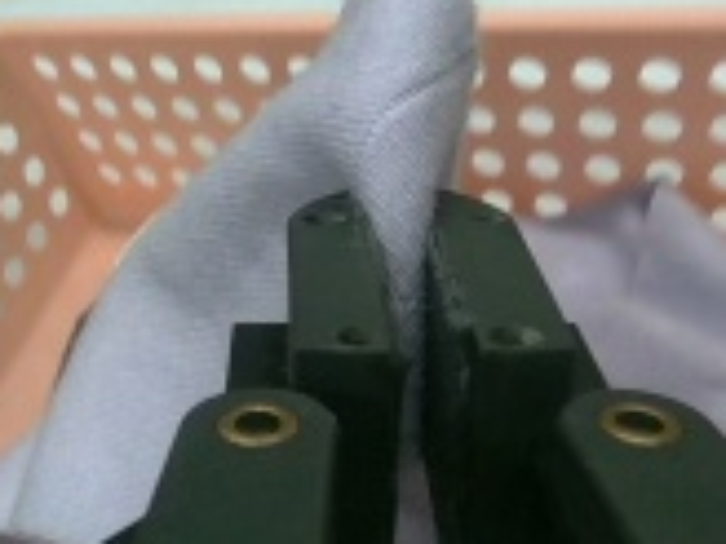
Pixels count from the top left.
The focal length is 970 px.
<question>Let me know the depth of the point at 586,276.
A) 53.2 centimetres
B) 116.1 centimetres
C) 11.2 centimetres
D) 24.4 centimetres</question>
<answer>D</answer>
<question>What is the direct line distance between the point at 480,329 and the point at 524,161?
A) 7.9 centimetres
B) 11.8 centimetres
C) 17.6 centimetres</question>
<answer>C</answer>
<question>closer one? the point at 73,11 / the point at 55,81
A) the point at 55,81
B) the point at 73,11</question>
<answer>A</answer>
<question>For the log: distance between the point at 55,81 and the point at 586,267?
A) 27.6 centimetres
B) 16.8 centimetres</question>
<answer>B</answer>
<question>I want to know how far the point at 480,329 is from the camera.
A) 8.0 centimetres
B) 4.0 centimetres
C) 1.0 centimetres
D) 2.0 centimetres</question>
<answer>A</answer>
